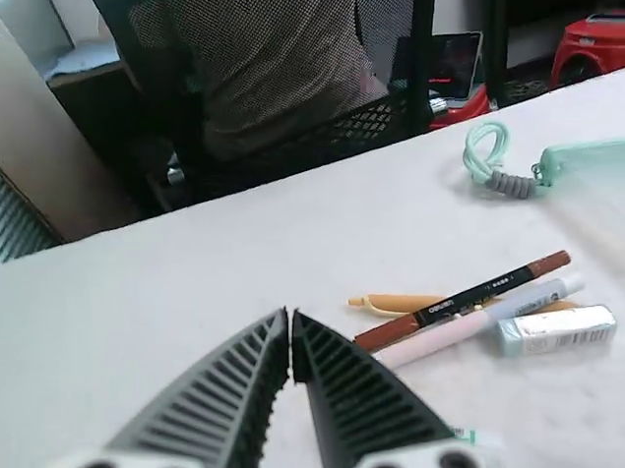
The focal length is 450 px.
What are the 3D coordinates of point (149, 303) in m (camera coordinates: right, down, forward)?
(-0.112, 0.047, 0.305)

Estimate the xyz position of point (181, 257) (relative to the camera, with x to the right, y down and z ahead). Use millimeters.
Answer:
(-98, 17, 335)

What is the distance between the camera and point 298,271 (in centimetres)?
30.3

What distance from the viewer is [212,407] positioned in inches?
3.78

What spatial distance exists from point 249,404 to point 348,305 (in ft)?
0.591

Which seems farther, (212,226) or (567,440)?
(212,226)

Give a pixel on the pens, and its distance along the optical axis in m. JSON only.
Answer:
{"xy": [461, 303], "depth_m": 0.248}

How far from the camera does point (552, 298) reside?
9.37 inches

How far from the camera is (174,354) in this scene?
0.886 ft

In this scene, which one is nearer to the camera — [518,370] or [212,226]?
[518,370]

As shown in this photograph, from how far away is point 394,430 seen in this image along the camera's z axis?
9.2cm

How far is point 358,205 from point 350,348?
0.236 m

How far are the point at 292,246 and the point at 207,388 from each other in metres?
0.224

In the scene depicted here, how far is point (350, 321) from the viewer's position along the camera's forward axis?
265 millimetres

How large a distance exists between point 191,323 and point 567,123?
1.126 feet

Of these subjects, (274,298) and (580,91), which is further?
(580,91)

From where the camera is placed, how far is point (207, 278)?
0.313 meters

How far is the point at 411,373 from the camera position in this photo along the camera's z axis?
9.20 inches
